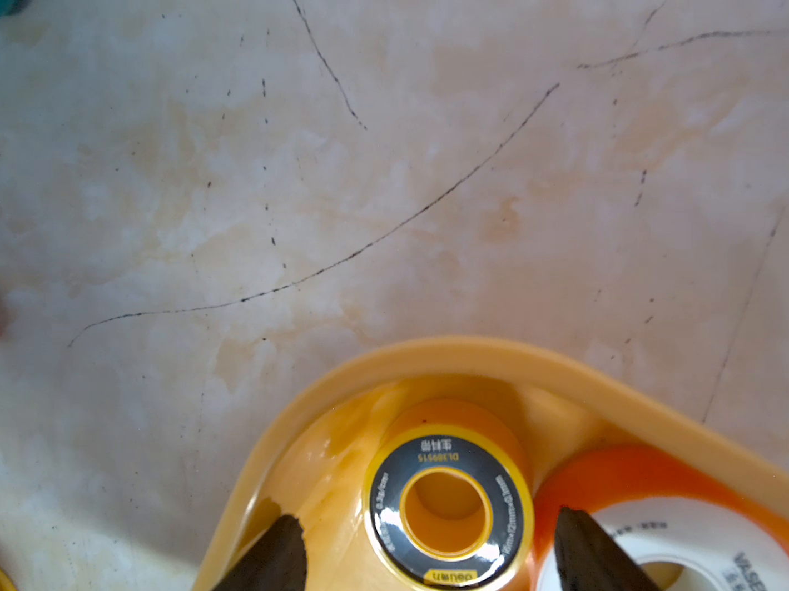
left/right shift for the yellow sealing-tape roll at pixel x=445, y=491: Right 4 mm.
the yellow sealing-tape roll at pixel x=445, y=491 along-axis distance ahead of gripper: 25 mm.
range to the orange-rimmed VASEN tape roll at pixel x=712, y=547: 99 mm.
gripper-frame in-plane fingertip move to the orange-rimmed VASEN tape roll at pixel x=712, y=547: Right 74 mm, down 6 mm.
